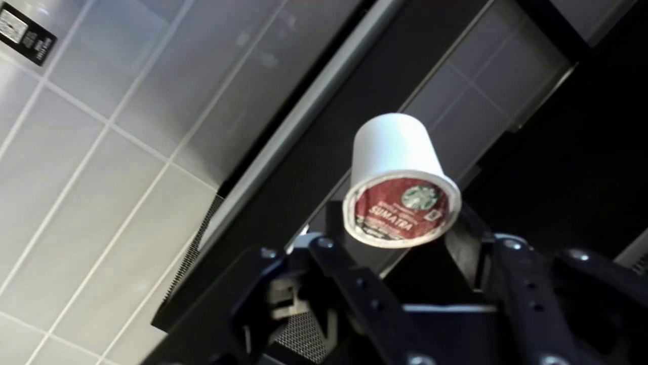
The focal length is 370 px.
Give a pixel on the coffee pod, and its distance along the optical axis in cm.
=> <392, 147>, 16 cm
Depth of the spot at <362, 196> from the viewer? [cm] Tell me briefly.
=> Around 15 cm.
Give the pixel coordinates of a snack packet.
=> No snack packet in view, so I can't say.
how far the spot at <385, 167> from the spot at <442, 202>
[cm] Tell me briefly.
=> ~3 cm
